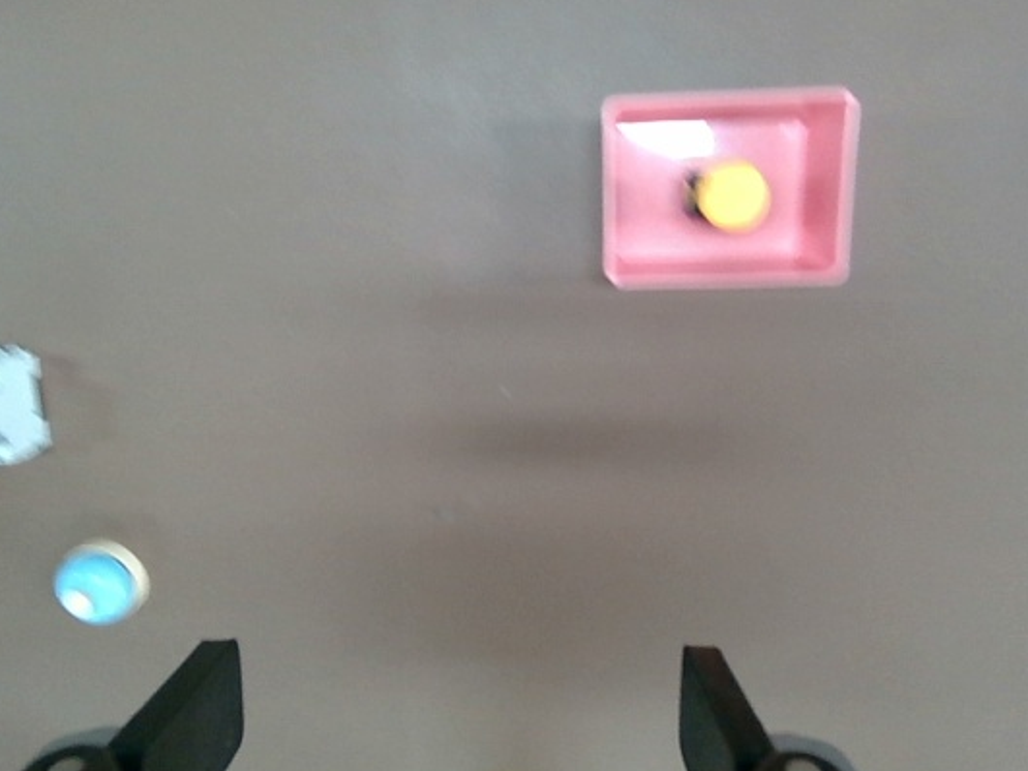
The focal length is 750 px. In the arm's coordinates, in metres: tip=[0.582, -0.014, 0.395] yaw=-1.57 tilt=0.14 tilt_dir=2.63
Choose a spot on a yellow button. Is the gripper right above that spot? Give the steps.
Yellow button: at (730, 190)
Spot straight below the gripper: (536, 343)
Error right in the picture ~ 0.116 m
Error up in the picture ~ 0.106 m
Picture right, in the arm's axes = (cos(yaw), sin(yaw)) = (cos(-1.57), sin(-1.57)) = (0.001, -1.000)
Picture up, in the arm's axes = (-sin(yaw), cos(yaw)) = (1.000, 0.001)
Move = error right * picture right + error up * picture up = 0.116 * (0.001, -1.000) + 0.106 * (1.000, 0.001) = (0.106, -0.116) m
Target = tip + move = (0.582, -0.014) + (0.106, -0.116) = (0.688, -0.130) m
Distance to move = sqrt(0.106**2 + (-0.116)**2) = 0.157 m
Lined up (within 0.02 m)? 0.157 >= 0.02, so no
